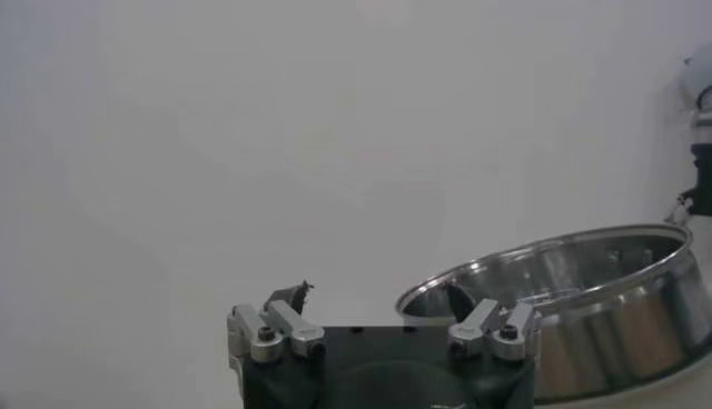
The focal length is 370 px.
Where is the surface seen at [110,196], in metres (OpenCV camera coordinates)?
(-0.434, -0.017, 0.637)

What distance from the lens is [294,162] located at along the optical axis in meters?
0.687

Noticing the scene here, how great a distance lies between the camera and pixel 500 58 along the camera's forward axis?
0.755 m

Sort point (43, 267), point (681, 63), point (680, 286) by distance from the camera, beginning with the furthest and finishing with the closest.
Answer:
point (681, 63), point (43, 267), point (680, 286)

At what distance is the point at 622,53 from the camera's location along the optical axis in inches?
31.52

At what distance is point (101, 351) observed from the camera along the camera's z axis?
636mm

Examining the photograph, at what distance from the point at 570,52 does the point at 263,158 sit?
0.685 meters

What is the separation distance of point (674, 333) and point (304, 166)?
566 mm

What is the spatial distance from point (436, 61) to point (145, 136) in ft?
1.866

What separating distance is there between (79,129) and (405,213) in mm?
599

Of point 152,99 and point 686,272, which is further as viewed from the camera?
point 152,99

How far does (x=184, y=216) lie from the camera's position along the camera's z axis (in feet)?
2.153

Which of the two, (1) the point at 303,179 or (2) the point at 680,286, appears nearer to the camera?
(2) the point at 680,286

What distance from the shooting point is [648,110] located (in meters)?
0.805

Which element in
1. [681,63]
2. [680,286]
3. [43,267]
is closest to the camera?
[680,286]

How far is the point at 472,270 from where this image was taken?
20.61 inches

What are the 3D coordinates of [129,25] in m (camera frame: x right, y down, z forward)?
(-0.402, -0.319, 0.638)

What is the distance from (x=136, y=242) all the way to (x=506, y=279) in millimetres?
617

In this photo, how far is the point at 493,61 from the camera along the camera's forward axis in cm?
75.2

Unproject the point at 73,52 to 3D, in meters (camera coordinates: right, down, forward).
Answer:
(-0.489, -0.264, 0.623)

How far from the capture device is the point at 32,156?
616 millimetres

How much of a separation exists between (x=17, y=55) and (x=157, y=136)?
0.251 metres
